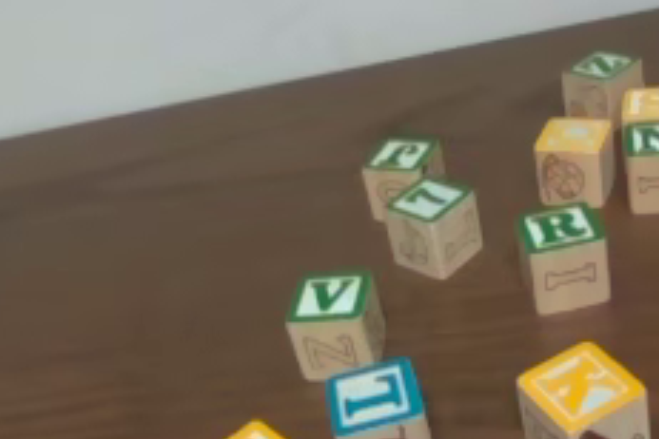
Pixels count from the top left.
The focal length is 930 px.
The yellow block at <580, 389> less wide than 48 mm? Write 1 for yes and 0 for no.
1
